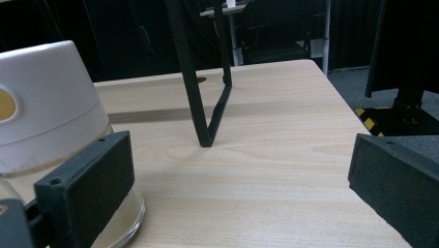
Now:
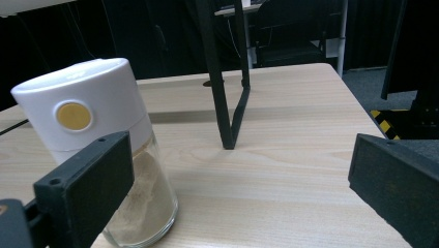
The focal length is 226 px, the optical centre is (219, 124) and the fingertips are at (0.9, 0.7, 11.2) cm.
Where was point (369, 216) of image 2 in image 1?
[351, 212]
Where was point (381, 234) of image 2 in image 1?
[364, 231]
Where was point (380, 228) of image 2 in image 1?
[363, 225]
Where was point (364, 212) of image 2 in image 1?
[346, 208]
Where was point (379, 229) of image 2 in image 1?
[362, 226]
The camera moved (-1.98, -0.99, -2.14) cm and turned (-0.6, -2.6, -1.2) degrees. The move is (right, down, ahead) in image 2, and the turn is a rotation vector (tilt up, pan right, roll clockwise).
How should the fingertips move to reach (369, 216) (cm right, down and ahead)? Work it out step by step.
Match in image 1: (351, 212)
Lens distortion: small
Without the rotation = (351, 212) rotated by (0.6, 2.6, 1.2) degrees = (363, 215)
Shift in x = 363 − 369 = -6 px, too small to triangulate
Estimated depth ≈ 21.6 cm
Right of the camera ≈ 14.5 cm
Down from the camera ≈ 8.9 cm
Offset = (right, down, depth) − fingertips = (14.5, 8.9, 21.6) − (0.9, 0.7, 11.2) = (13.6, 8.2, 10.4) cm
Between the fingers? no
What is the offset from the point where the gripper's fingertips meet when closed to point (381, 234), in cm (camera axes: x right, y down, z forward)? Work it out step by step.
Match in image 1: (364, 231)
Lens distortion: small
Without the rotation = (364, 231) rotated by (0.6, 2.6, 1.2) degrees = (376, 235)
Shift in x = 376 − 381 = -5 px, too small to triangulate
Estimated depth ≈ 20.0 cm
Right of the camera ≈ 14.5 cm
Down from the camera ≈ 9.8 cm
Offset = (right, down, depth) − fingertips = (14.5, 9.8, 20.0) − (0.9, 0.7, 11.2) = (13.6, 9.1, 8.8) cm
Between the fingers? no
